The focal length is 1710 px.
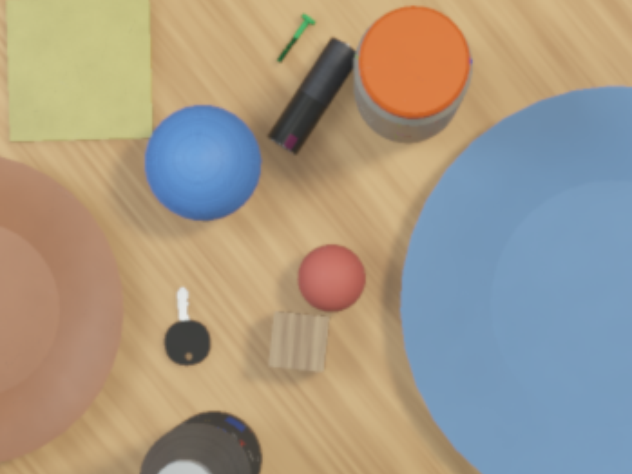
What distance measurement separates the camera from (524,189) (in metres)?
1.002

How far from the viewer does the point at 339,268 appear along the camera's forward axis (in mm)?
973

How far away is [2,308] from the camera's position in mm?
1011

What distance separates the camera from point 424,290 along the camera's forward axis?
992mm

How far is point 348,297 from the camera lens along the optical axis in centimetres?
97.8

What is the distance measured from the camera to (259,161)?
0.976 meters

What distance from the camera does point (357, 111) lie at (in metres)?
1.015

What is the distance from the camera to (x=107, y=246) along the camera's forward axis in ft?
3.277

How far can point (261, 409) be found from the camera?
100.9 cm
